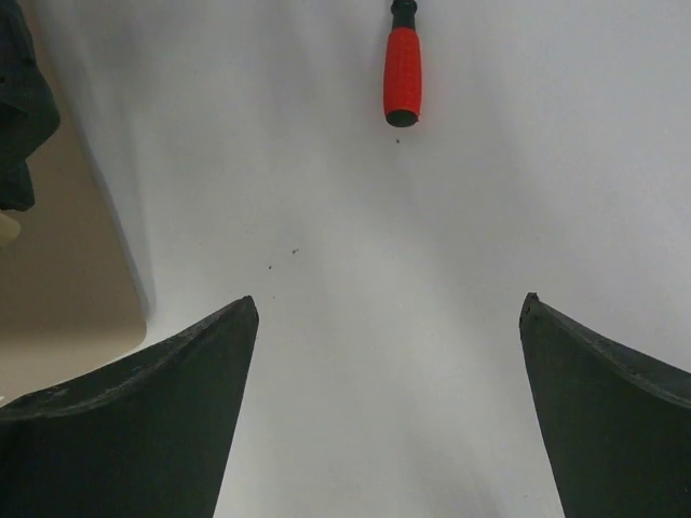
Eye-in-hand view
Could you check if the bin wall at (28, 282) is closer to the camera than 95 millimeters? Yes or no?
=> no
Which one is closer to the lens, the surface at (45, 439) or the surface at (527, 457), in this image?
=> the surface at (45, 439)
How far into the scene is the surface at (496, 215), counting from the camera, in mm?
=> approximately 260 millimeters
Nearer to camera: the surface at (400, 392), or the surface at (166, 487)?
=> the surface at (166, 487)
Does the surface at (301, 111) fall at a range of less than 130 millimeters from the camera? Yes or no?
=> no
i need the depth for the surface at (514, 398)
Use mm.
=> approximately 243 millimeters
